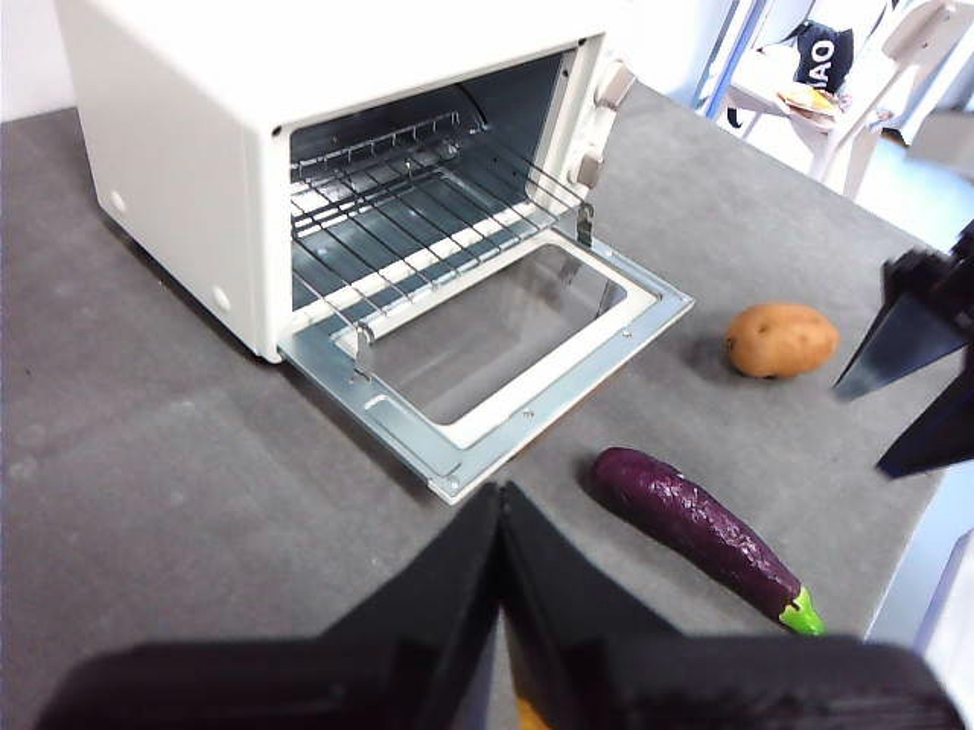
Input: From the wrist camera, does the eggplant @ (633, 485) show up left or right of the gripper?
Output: right
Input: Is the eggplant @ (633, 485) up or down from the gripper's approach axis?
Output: down
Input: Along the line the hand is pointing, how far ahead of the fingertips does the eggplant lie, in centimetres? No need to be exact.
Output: 28
